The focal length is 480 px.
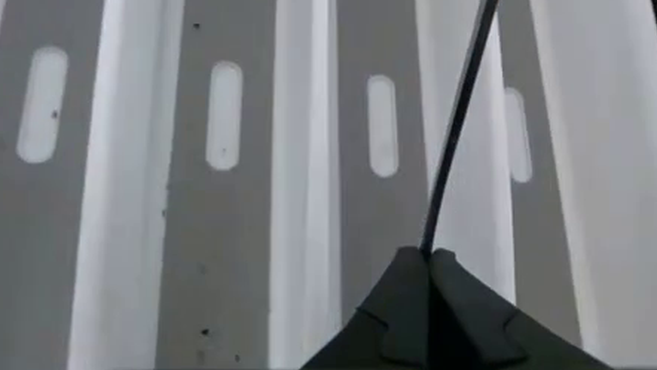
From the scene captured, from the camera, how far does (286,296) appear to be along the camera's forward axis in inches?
6.51

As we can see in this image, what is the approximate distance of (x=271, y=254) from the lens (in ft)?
0.555

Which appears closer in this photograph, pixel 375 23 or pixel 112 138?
pixel 112 138

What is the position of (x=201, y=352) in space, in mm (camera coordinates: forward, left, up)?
(157, 40, -54)

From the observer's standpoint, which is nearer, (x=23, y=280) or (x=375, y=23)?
(x=23, y=280)

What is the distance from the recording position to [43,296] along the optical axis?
0.511ft

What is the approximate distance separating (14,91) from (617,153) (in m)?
0.221

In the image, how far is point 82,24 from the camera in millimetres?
183

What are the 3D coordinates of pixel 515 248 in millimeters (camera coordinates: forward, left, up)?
(187, -75, -26)

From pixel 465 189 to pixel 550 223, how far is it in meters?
0.047

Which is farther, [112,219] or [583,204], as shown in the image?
[583,204]

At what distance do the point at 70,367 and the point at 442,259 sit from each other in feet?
0.394

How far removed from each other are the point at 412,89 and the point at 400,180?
40 millimetres

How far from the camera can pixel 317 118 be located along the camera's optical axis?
0.176 m

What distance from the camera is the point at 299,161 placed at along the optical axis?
17.7 centimetres

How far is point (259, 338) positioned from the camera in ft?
0.528

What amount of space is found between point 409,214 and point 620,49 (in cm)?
10.6

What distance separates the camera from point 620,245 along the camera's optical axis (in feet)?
0.579

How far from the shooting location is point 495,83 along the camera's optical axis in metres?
0.172

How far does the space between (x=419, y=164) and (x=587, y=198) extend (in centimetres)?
7.3

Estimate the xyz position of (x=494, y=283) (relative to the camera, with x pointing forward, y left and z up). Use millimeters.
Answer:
(158, -56, -33)
